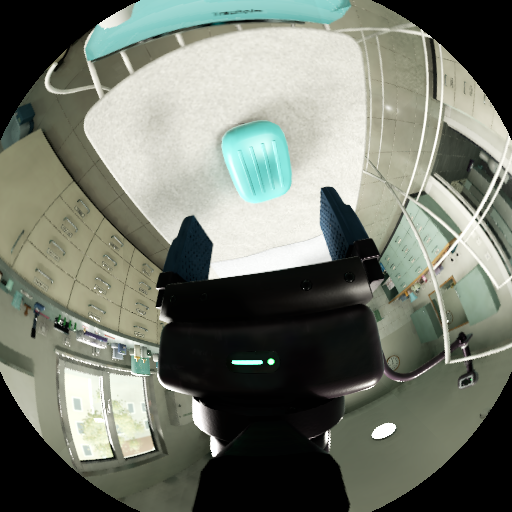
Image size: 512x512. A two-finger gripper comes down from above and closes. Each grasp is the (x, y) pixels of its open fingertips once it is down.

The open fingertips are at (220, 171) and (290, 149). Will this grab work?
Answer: Yes

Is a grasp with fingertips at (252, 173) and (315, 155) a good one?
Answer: No

